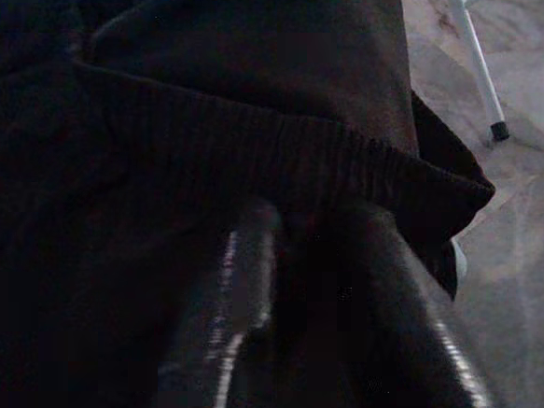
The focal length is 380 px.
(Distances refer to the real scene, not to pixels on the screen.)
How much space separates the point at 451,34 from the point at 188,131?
2.946 ft

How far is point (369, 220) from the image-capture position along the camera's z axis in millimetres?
83

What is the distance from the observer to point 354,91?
0.353 feet

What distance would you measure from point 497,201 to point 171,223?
2.204 ft

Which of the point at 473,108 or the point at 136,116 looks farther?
the point at 473,108

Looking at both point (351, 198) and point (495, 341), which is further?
point (495, 341)

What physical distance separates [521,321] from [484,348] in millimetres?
66

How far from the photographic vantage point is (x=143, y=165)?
110mm

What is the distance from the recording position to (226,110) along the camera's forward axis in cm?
9.8

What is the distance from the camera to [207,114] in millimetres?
99

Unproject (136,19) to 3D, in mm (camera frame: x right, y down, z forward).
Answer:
(-44, -60, 124)

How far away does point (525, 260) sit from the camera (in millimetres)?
581

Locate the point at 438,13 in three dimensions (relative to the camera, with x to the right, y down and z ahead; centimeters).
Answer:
(38.1, -43.7, 85.1)

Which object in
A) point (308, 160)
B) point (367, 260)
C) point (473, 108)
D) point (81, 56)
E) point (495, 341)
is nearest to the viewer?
point (367, 260)

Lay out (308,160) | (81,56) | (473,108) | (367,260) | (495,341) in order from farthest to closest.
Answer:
(473,108), (495,341), (81,56), (308,160), (367,260)

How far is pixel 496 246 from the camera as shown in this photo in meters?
0.605

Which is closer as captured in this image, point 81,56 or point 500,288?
point 81,56

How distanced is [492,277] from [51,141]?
639 mm

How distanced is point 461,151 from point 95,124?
129 mm

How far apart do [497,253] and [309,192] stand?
622mm

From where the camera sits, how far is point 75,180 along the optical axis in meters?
0.116

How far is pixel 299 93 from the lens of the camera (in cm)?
10.5

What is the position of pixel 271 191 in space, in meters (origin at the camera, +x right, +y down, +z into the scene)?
(0.000, -0.003, 0.097)
